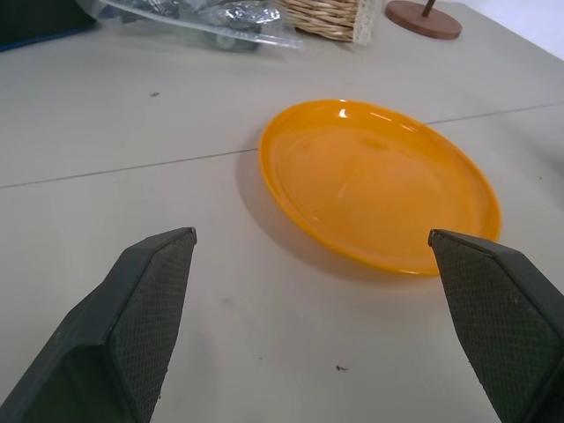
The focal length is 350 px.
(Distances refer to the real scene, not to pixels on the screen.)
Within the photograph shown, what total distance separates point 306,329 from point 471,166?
22.1 cm

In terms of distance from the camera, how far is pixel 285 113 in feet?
1.006

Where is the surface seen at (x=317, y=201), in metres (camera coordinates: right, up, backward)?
(0.026, 0.009, -0.263)

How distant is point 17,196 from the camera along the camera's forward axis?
0.736ft

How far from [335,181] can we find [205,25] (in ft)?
0.785

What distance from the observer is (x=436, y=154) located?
0.330m

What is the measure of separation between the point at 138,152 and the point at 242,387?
0.191 meters

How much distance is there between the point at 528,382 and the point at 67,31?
47.6 cm

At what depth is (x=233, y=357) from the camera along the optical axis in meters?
0.179

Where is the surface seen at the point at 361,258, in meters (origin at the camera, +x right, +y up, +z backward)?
(0.050, -0.029, -0.221)

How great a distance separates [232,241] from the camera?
0.228m

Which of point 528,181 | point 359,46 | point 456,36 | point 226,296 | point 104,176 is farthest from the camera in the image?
point 456,36

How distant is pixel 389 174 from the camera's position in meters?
0.307

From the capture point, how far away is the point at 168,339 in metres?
0.079

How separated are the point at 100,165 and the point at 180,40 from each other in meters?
0.236

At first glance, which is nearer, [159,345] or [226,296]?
[159,345]

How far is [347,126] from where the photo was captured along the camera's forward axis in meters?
0.341

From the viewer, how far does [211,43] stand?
415 millimetres

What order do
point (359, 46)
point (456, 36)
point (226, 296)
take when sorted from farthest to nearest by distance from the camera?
point (456, 36), point (359, 46), point (226, 296)

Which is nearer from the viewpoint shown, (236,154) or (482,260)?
(482,260)

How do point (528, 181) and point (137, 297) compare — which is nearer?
point (137, 297)

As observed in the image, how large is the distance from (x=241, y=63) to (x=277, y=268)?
285mm

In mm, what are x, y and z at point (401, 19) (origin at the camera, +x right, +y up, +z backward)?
(204, 334, -593)
